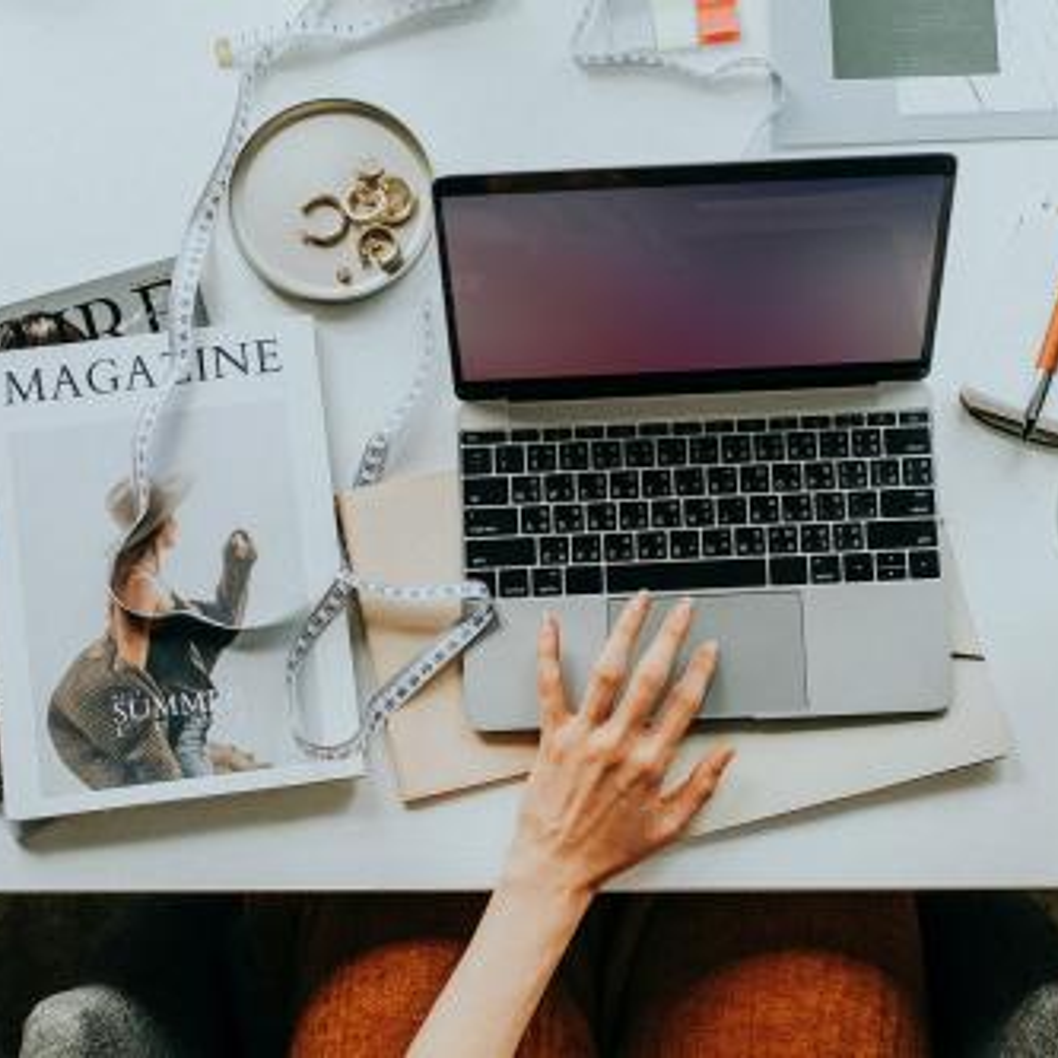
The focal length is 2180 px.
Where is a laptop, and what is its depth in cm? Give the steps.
Position in the image: (703, 424)
Opposite edges: (608, 169), (811, 716)
Size in pixels = √((811 − 608)² + (716 − 169)²) = 583 px
Physical size ≈ 34.0 cm
Depth = focal length × physical size ÷ size in pixels = 2180 × 34.0 ÷ 583 = 127.1 cm
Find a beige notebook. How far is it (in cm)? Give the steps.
Position in the image: (764, 748)
Opposite edges: (370, 621), (1005, 754)
Size in pixels = √((1005 − 370)² + (754 − 621)²) = 649 px
Physical size ≈ 37.7 cm
Depth = focal length × physical size ÷ size in pixels = 2180 × 37.7 ÷ 649 = 126.6 cm
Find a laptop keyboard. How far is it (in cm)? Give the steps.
Position in the image: (700, 506)
Opposite edges: (465, 513), (935, 500)
Size in pixels = √((935 − 465)² + (513 − 500)²) = 470 px
Physical size ≈ 27.6 cm
Depth = focal length × physical size ÷ size in pixels = 2180 × 27.6 ÷ 470 = 128.0 cm
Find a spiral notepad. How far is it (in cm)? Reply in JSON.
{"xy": [1034, 309], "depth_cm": 130.3}
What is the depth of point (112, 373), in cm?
130.1
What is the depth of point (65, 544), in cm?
128.6
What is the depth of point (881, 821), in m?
1.25
